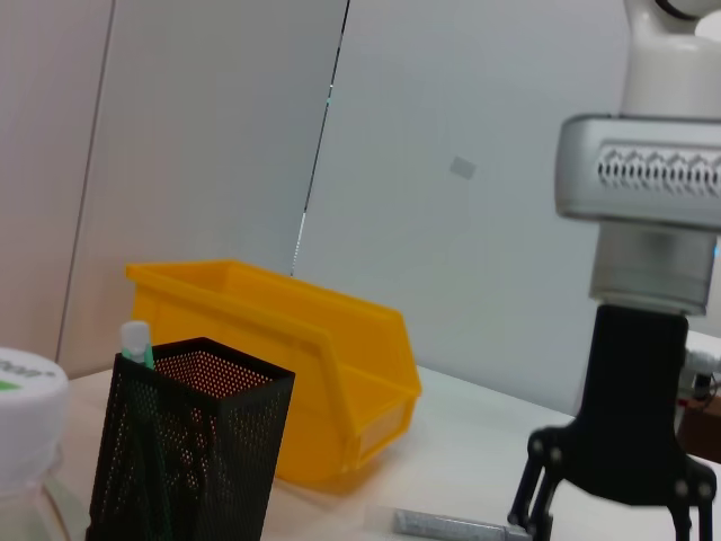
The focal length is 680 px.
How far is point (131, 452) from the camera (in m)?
0.354
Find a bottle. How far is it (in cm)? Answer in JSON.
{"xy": [34, 383], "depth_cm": 13.5}
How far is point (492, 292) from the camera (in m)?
0.836
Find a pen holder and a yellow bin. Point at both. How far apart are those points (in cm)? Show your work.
Pen holder: at (194, 427), depth: about 33.7 cm
Yellow bin: at (349, 361), depth: about 58.4 cm
Offset in the image plane: about 7.5 cm
Depth offset = 58.4 - 33.7 = 24.7 cm
Straight-line distance = sqrt(offset in the image plane^2 + depth offset^2) = sqrt(7.5^2 + 24.7^2) = 25.8 cm
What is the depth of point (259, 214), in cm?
80.6
